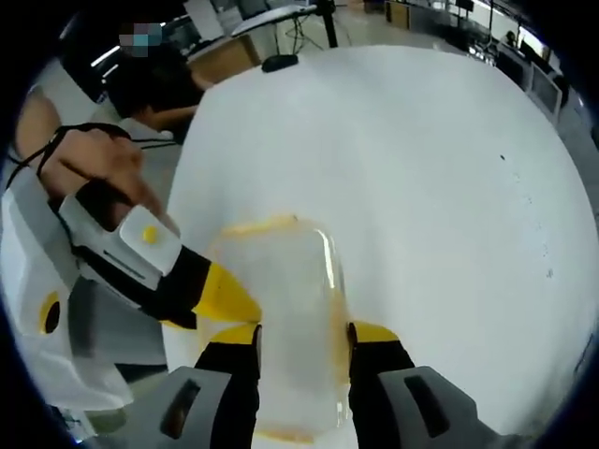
Can you tell me which is farther away, pixel x=280, y=369 or pixel x=396, y=168? Answer: Pixel x=396, y=168
Is the distance from the camera to pixel x=313, y=72 greater than the distance to pixel x=334, y=393? Answer: Yes
I'd like the distance from the camera to pixel x=239, y=238. Answer: Approx. 9.2 in
So how far is pixel x=440, y=348 from pixel x=299, y=233? Answer: Approx. 8.0 in
